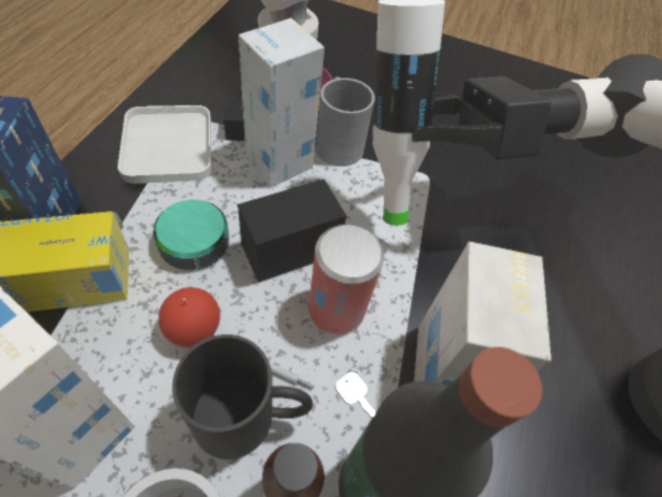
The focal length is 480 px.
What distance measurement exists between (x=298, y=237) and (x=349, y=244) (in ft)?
0.275

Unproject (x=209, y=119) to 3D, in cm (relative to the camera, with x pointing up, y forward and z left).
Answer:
(18.5, 68.1, 17.6)

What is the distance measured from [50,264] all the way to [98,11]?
2.449 m

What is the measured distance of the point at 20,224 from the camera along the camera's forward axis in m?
0.485

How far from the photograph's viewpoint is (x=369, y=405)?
0.490m

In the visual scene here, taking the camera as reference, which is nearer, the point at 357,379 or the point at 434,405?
the point at 434,405

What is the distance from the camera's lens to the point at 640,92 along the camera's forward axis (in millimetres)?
485

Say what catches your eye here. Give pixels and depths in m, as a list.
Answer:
- box [280,98]: 0.527 m
- bottle [404,93]: 0.449 m
- can [344,277]: 0.434 m

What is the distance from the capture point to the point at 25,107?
0.462 meters

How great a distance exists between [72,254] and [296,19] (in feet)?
1.766

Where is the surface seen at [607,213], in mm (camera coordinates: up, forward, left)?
(50, 678, -391)

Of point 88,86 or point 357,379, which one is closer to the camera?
point 357,379

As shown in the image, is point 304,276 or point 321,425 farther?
point 304,276

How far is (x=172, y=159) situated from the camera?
25.53 inches

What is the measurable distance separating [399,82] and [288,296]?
263 mm

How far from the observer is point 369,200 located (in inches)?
25.45

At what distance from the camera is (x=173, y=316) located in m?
0.468

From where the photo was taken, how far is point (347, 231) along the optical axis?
0.461 meters
